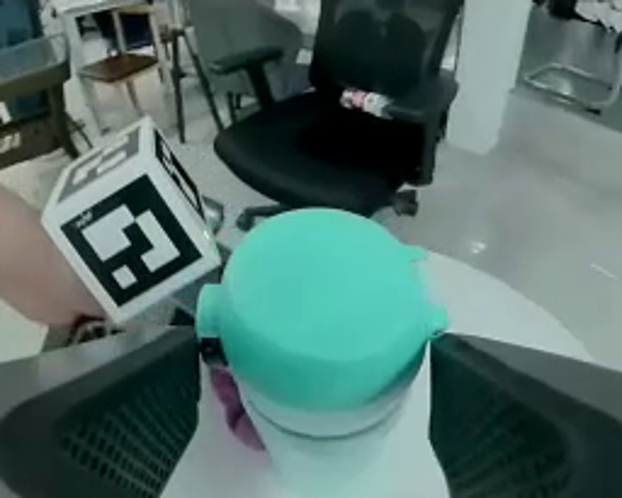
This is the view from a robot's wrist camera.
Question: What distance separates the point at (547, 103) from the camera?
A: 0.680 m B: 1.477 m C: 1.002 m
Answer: B: 1.477 m

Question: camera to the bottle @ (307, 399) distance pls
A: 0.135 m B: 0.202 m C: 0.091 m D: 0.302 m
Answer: C: 0.091 m

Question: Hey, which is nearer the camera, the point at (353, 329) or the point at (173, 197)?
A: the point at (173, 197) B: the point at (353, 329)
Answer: B: the point at (353, 329)

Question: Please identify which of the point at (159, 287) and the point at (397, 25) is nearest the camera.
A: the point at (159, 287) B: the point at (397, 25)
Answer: A: the point at (159, 287)

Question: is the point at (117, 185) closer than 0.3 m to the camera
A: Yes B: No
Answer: A: Yes

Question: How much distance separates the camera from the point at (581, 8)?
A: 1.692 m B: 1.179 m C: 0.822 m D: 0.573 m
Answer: B: 1.179 m

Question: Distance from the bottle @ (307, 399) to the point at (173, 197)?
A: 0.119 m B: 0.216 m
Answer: A: 0.119 m

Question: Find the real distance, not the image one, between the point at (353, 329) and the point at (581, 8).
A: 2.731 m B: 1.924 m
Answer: B: 1.924 m

